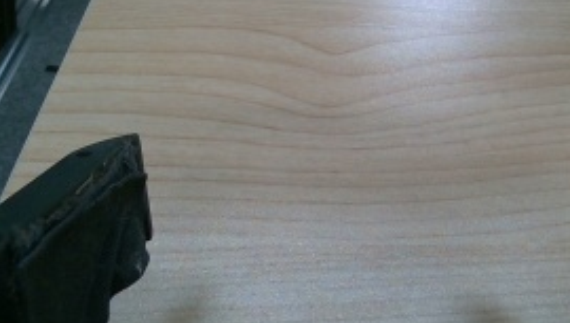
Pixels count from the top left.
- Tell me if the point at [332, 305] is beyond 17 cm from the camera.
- No.
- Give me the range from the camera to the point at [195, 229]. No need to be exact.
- Close to 12 cm.
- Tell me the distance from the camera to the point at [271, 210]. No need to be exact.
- I'd say 12 cm.
